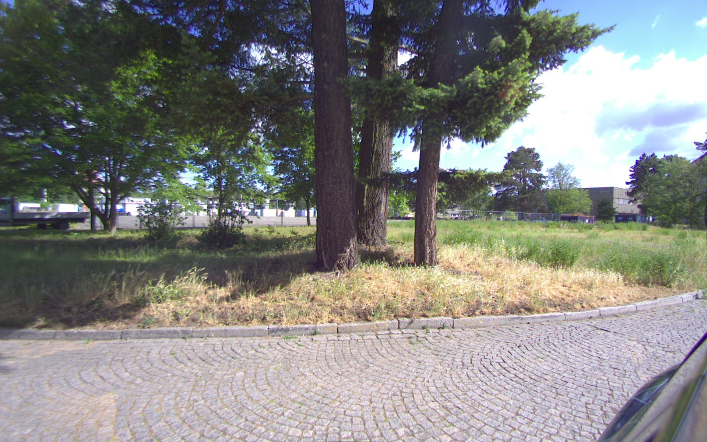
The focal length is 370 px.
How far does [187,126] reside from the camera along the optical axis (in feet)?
17.8

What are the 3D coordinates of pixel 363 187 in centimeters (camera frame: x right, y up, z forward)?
(39, 76, 979)

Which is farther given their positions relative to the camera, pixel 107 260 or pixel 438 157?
pixel 107 260

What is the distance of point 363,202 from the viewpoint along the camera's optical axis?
9.74 meters

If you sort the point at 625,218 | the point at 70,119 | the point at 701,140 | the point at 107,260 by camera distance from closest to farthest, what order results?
1. the point at 107,260
2. the point at 70,119
3. the point at 625,218
4. the point at 701,140

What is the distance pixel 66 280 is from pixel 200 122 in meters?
3.52

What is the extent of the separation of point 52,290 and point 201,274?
2168 mm

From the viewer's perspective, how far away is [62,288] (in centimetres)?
592

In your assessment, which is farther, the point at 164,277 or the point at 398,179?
the point at 398,179

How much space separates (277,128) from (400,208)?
26.3 ft

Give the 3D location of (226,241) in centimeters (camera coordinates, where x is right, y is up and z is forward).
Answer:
(-415, -81, 1240)

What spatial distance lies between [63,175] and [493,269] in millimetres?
20113

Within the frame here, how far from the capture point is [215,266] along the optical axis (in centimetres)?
732

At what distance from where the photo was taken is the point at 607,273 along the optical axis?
315 inches

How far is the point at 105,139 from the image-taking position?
1583 centimetres

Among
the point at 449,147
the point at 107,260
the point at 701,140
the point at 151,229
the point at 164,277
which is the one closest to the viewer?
the point at 164,277

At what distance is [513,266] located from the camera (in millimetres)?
8927

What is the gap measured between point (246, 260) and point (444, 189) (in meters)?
4.47

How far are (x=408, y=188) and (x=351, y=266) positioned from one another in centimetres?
273

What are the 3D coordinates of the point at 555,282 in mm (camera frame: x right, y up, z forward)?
(4000, -1220, 7092)

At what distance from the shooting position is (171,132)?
6222mm

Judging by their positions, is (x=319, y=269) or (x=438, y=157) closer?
(x=319, y=269)

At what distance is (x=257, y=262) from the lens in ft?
24.4
